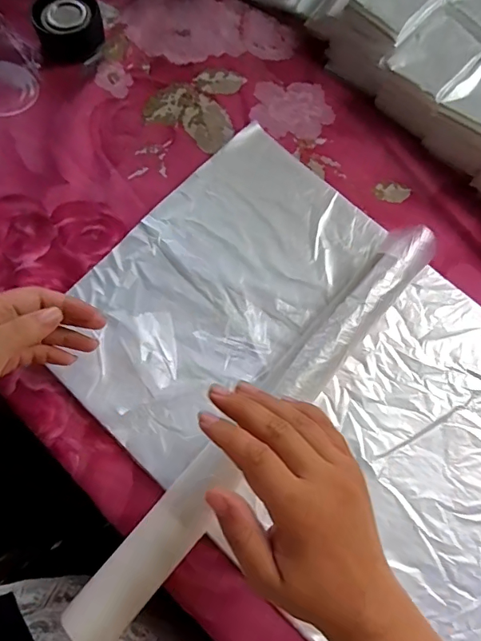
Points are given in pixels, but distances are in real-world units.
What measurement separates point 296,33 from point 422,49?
0.137 m

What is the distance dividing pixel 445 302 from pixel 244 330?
0.184 metres

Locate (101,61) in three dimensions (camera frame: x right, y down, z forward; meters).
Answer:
(-0.142, -0.264, 0.471)

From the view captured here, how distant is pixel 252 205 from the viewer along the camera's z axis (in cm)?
42.7

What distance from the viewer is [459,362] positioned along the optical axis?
15.29 inches

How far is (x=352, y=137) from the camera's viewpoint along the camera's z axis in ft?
1.532

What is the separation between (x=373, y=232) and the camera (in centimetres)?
42.4

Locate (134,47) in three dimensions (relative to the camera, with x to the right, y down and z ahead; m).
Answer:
(-0.110, -0.284, 0.481)

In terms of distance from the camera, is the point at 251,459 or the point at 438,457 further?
the point at 438,457

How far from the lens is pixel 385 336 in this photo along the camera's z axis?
39.3 centimetres

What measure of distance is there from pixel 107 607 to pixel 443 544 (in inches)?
9.85

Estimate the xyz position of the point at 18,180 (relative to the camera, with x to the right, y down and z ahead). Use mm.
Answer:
(-208, -131, 428)

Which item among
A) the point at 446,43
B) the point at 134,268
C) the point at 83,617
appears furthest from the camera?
the point at 446,43

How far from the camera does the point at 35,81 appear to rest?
468 millimetres

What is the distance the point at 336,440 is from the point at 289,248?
0.216m

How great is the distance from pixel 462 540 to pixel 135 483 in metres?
0.258

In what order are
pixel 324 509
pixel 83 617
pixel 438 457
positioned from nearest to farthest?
pixel 324 509 < pixel 83 617 < pixel 438 457

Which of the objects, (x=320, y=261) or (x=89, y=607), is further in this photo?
(x=320, y=261)

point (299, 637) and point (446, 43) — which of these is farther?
point (446, 43)

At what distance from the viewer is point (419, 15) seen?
0.450 meters

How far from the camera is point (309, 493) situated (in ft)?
0.703

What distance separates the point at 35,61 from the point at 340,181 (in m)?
0.334

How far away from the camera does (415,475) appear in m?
0.355
